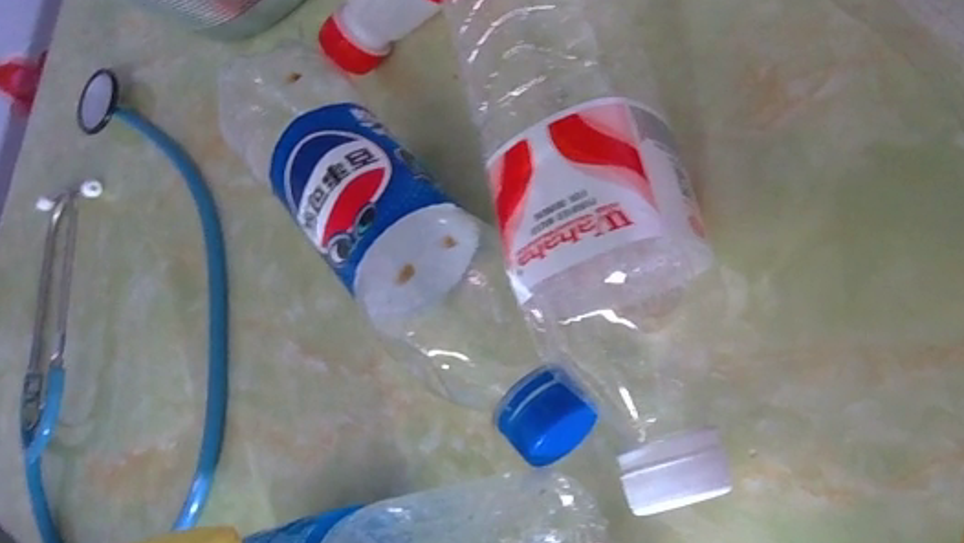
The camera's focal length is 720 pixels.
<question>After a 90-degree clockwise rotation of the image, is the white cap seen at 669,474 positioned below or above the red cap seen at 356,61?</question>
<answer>below</answer>
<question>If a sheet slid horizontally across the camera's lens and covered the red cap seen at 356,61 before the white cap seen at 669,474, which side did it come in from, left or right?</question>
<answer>left</answer>
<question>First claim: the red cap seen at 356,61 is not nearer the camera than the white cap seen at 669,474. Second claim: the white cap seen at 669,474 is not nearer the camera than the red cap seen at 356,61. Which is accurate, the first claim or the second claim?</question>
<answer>the first claim</answer>
